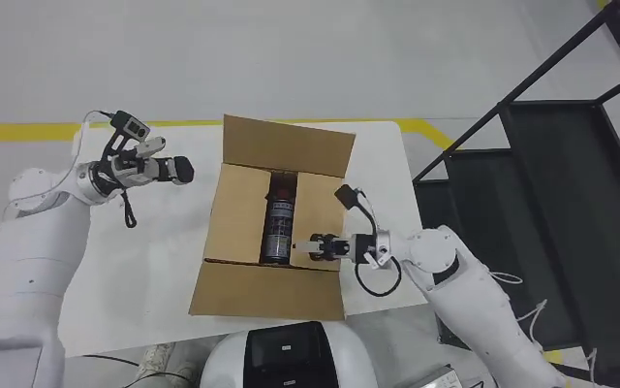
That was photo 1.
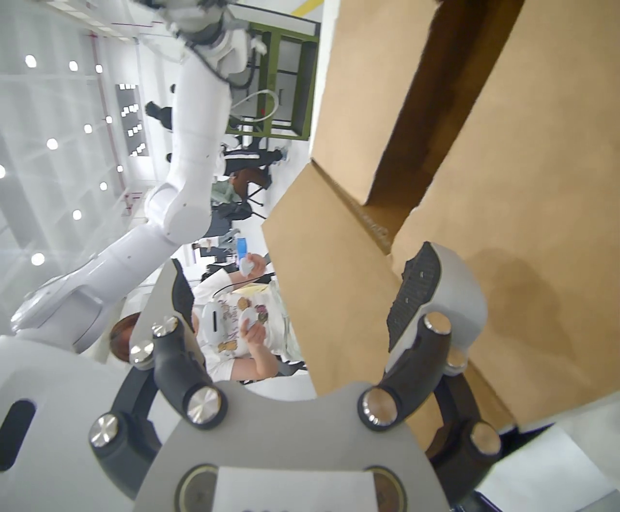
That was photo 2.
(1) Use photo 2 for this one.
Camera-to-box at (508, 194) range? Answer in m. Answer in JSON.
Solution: {"value_m": 0.101}
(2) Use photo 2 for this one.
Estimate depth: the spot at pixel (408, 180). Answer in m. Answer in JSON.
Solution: {"value_m": 0.253}
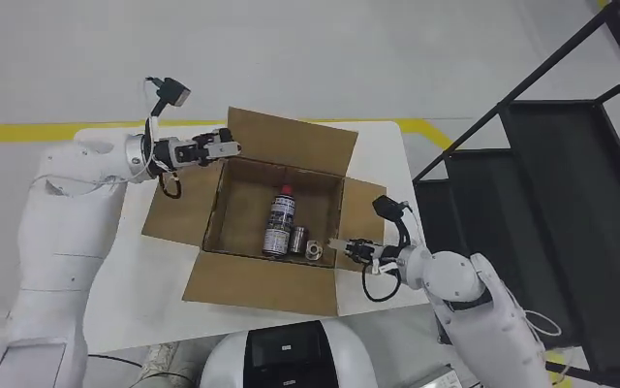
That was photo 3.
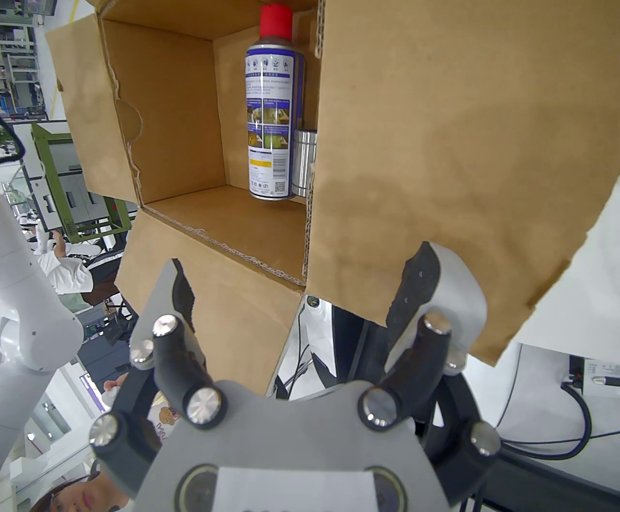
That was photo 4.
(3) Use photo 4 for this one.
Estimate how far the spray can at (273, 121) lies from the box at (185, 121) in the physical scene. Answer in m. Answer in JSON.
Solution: {"value_m": 0.186}
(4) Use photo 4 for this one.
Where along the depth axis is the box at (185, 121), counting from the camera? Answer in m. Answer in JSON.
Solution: {"value_m": 0.341}
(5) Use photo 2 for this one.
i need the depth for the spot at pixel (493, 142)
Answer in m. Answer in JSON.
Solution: {"value_m": 0.104}
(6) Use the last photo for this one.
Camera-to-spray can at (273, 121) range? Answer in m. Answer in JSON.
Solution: {"value_m": 0.240}
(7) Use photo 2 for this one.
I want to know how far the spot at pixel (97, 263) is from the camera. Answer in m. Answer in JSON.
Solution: {"value_m": 0.427}
